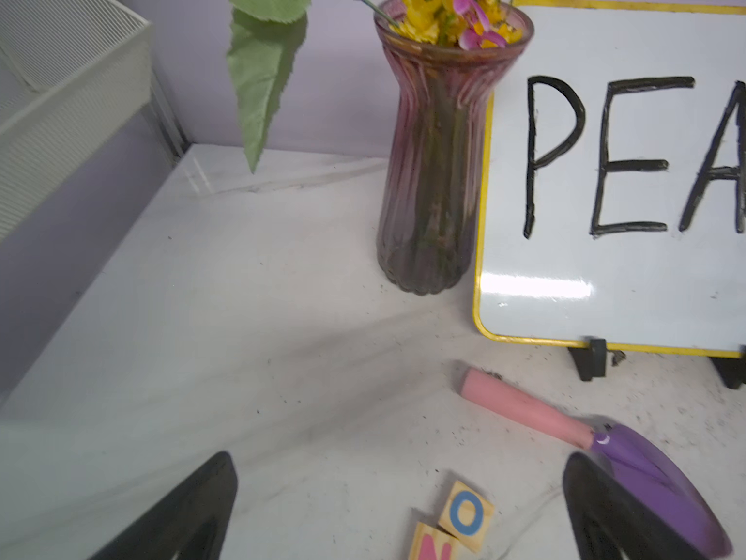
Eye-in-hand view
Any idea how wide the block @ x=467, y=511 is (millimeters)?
32 millimeters
